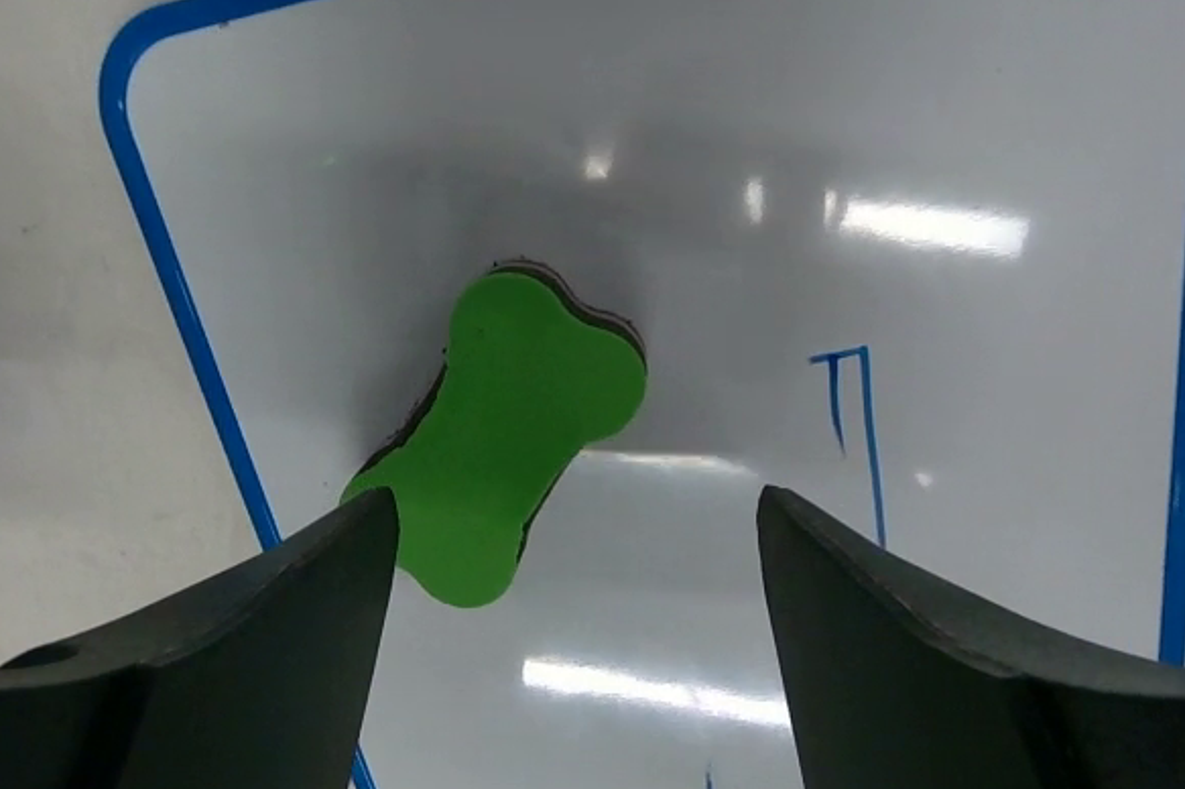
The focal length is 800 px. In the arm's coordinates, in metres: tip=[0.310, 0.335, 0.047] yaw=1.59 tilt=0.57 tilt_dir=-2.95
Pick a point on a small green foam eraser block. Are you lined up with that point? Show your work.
Small green foam eraser block: pixel (541, 379)
Where the gripper would land: (591, 450)
Offset right in the image: about -0.008 m
Offset up in the image: about 0.022 m
Image right, in the arm's axes = (cos(yaw), sin(yaw)) = (cos(1.59), sin(1.59)) = (-0.019, 1.000)
Image up, in the arm's axes = (-sin(yaw), cos(yaw)) = (-1.000, -0.019)
Move = offset right * image right + offset up * image up = -0.008 * (-0.019, 1.000) + 0.022 * (-1.000, -0.019) = (-0.022, -0.008) m
New position = tip + move = (0.310, 0.335) + (-0.022, -0.008) = (0.288, 0.327) m
Distance to move = sqrt((-0.022)^2 + (-0.008)^2) = 0.023 m
Lined up (within 0.02 m)? 0.023 >= 0.02, so no
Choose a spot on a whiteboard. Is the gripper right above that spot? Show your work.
Whiteboard: pixel (866, 163)
Where the gripper would land: (591, 450)
Offset right in the image: about 0.054 m
Offset up in the image: about 0.062 m
Image right, in the arm's axes = (cos(yaw), sin(yaw)) = (cos(1.59), sin(1.59)) = (-0.019, 1.000)
Image up, in the arm's axes = (-sin(yaw), cos(yaw)) = (-1.000, -0.019)
Move = offset right * image right + offset up * image up = 0.054 * (-0.019, 1.000) + 0.062 * (-1.000, -0.019) = (-0.063, 0.053) m
New position = tip + move = (0.310, 0.335) + (-0.063, 0.053) = (0.247, 0.388) m
Distance to move = sqrt((-0.063)^2 + 0.053^2) = 0.082 m
Lined up (within 0.02 m)? 0.082 >= 0.02, so no
